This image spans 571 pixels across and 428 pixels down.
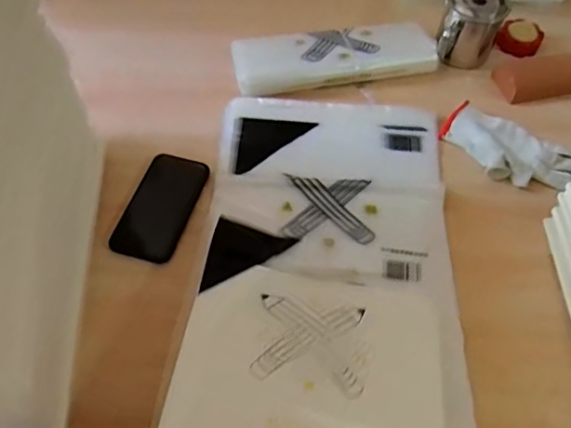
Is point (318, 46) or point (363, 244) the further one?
point (318, 46)

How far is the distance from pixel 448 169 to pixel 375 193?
0.114 m

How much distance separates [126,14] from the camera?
2.903 feet

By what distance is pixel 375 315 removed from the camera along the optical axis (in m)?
0.563

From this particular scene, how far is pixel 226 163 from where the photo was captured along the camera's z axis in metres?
0.693

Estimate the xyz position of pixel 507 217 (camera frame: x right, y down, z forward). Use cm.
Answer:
(28.1, 0.4, 68.0)

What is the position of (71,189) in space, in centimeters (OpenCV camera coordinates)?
(-23.1, -2.7, 57.8)

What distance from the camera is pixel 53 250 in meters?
0.495

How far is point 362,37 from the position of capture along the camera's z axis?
791 millimetres

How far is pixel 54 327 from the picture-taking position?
47.7cm

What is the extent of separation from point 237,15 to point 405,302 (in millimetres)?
595

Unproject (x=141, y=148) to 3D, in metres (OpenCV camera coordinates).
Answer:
(-0.190, -0.087, 0.711)

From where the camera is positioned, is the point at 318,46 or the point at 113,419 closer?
the point at 113,419

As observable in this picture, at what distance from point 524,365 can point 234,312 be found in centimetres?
31.9

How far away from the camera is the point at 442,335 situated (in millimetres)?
560

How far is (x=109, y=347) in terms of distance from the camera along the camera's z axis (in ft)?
1.831

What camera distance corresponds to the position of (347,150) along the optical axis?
0.710 m

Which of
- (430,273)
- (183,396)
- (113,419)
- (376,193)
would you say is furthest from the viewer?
(376,193)

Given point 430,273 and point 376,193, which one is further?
point 376,193

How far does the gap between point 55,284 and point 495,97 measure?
63.5cm

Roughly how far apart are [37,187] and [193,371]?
0.719ft

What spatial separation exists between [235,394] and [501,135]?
0.495m

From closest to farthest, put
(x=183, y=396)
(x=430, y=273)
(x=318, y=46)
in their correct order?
(x=183, y=396), (x=430, y=273), (x=318, y=46)
